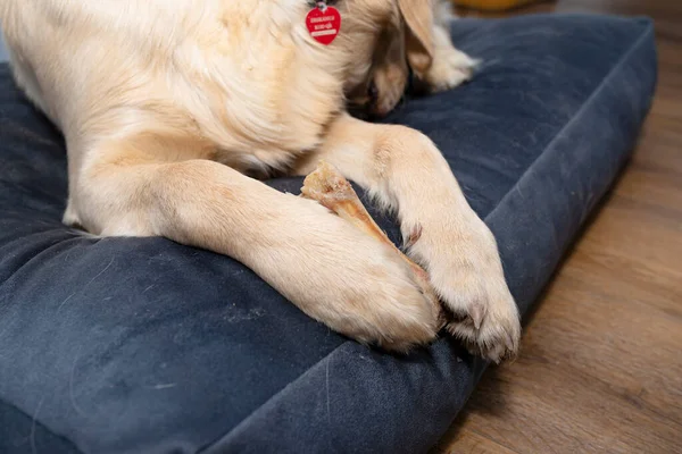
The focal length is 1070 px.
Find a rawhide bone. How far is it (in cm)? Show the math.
Position in the image: (359, 218)
Edges: (313, 171), (443, 316)
Size in pixels = √((443 - 313)² + (316 - 171)²) = 195 px
Real size ≈ 14.0 cm
Distance = focal length × real size / size in pixels = 1070 × 14.0 / 195 = 76.8 cm
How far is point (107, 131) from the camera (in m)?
0.851
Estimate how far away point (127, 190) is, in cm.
80.0
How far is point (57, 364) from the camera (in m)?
0.679
